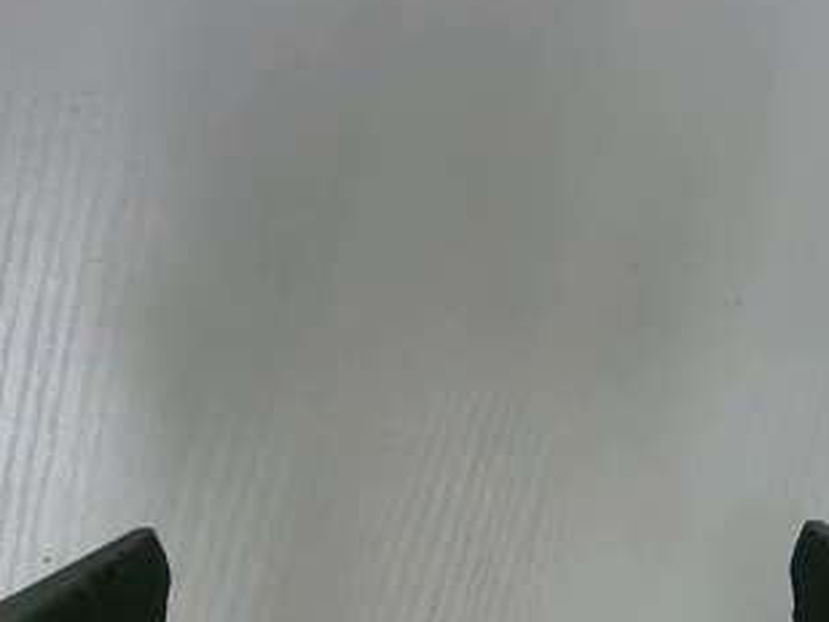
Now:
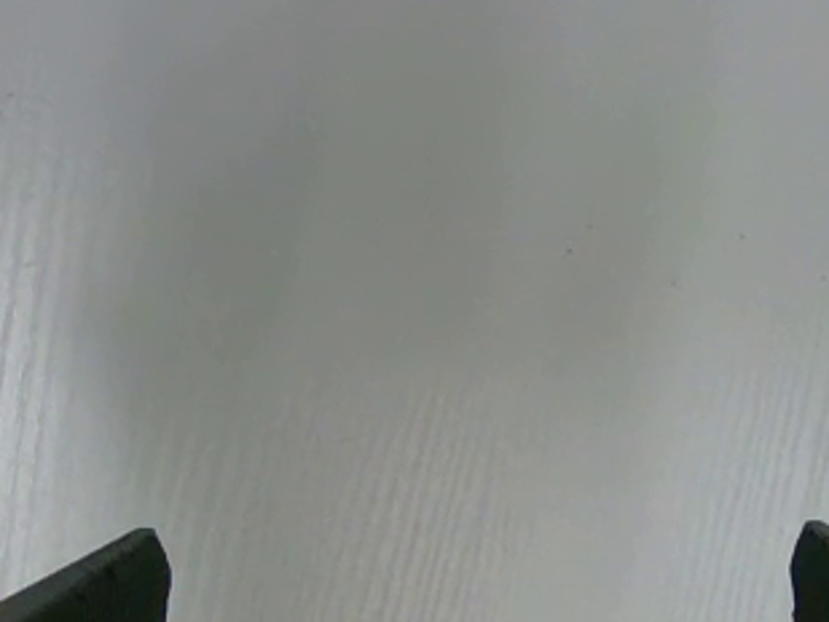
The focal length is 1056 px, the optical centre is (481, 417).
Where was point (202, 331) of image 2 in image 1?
[264, 331]
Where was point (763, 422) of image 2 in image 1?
[822, 444]
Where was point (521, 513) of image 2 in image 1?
[574, 526]
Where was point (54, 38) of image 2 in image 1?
[132, 36]
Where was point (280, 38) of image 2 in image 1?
[354, 42]
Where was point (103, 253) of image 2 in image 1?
[170, 250]
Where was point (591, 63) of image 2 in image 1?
[664, 75]
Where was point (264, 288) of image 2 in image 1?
[327, 291]
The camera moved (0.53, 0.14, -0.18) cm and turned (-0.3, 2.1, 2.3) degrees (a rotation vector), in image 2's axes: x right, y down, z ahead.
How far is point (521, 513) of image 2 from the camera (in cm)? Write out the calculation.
Same point in image 1: (574, 526)
Lens distortion: small
Without the rotation = (574, 526) rotated by (0.3, -2.1, -2.3) degrees = (539, 517)
Disparity in x = 539 - 521 = 18 px
Pixels from centre = 539 - 481 = 58 px
Depth = (focal length × move right - pixels from centre × move ahead) / disparity = (1056 × 0.53 - 58 × (-0.18)) / 18 = (559.68 - (-10.44)) / 18 = 570.12 / 18 = 31.7 cm
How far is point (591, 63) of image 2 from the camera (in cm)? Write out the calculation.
Same point in image 1: (664, 75)
Lens distortion: small
Without the rotation = (664, 75) rotated by (0.3, -2.1, -2.3) degrees = (611, 64)
Disparity in x = 611 - 591 = 20 px
Pixels from centre = 611 - 481 = 130 px
Depth = (focal length × move right - pixels from centre × move ahead) / disparity = (1056 × 0.53 - 130 × (-0.18)) / 20 = (559.68 - (-23.4)) / 20 = 583.08 / 20 = 29.2 cm
